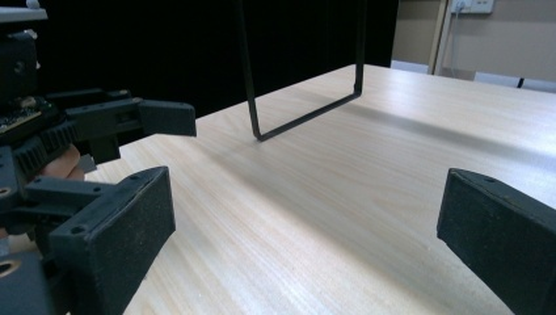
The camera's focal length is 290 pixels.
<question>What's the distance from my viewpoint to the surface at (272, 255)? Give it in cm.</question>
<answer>19.9 centimeters</answer>
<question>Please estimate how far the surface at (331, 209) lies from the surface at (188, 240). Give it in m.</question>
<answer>0.115 meters</answer>
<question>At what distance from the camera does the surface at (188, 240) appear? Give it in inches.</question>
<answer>8.5 inches</answer>
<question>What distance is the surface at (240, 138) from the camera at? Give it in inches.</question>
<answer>14.0 inches</answer>
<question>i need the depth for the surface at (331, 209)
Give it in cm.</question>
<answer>23.3 centimeters</answer>
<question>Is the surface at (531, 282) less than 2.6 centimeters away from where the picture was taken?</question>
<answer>No</answer>
